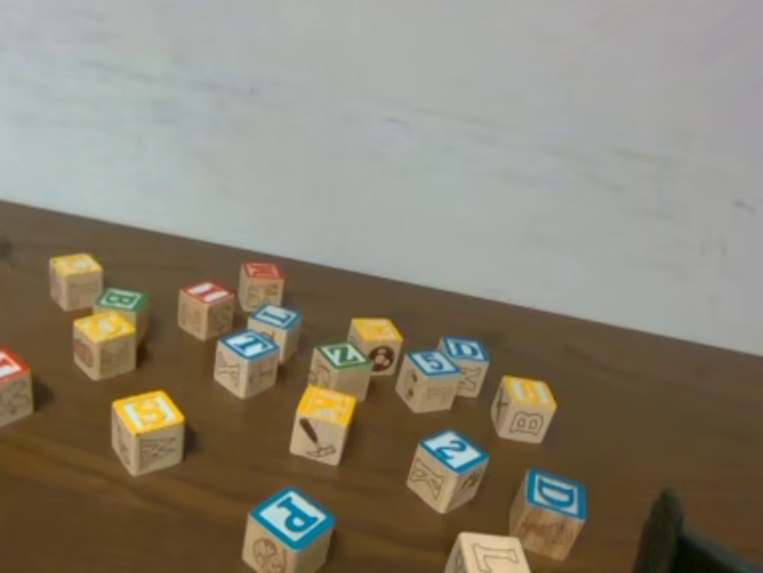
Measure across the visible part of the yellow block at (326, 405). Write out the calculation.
Real span ≈ 3.0 cm
Edge pixels: (301, 400), (352, 411)
Apparent span = √((352 − 301)² + (411 − 400)²) = 52 px
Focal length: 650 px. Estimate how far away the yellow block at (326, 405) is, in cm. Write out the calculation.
Depth = focal length × real span / apparent span = 650 × 3.0 / 52 = 37.5 cm
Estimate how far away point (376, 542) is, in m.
0.334
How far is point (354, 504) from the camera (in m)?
0.357
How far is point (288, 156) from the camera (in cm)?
58.4
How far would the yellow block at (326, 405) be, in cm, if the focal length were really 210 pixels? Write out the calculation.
Depth = focal length × real span / apparent span = 210 × 3.0 / 52 = 12.1 cm
